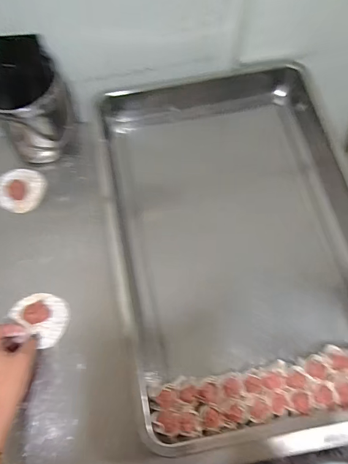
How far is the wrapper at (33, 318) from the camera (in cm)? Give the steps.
Opposite edges: (7, 317), (69, 317)
True span ≈ 9.2 cm
Span in pixels = 69 − 7 = 62 px
Focal length ≈ 350 px
Depth = focal length × true span / span in pixels = 350 × 9.2 / 62 = 51.9 cm
